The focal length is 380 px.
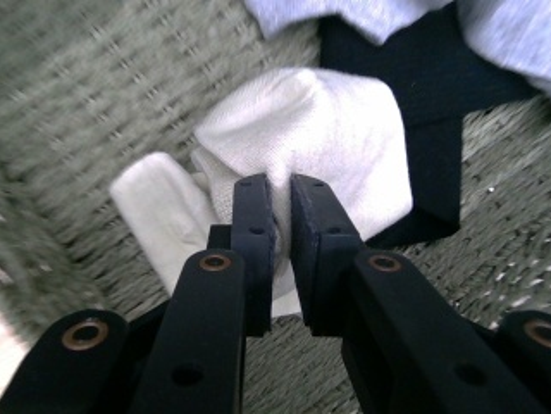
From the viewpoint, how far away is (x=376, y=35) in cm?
16.5

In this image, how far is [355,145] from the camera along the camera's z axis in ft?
0.46

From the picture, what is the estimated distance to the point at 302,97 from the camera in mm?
134

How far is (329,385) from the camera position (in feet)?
0.61

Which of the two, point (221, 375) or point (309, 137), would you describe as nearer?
point (221, 375)

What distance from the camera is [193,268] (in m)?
0.07

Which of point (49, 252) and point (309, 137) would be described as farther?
point (49, 252)

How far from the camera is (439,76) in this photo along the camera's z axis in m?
0.18

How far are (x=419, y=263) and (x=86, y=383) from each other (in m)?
0.17

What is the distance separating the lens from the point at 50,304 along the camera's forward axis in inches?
5.26

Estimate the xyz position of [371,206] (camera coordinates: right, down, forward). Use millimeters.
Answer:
(38, 0, 151)

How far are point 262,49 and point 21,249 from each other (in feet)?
0.46

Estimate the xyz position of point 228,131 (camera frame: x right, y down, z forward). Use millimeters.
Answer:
(-18, -29, 144)

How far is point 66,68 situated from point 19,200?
0.222 feet

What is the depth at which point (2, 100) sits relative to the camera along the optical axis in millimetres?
172

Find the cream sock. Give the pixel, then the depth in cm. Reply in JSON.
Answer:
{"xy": [336, 137], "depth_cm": 13.4}

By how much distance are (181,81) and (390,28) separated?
0.10 m

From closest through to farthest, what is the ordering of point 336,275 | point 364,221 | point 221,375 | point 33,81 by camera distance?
point 221,375 < point 336,275 < point 364,221 < point 33,81
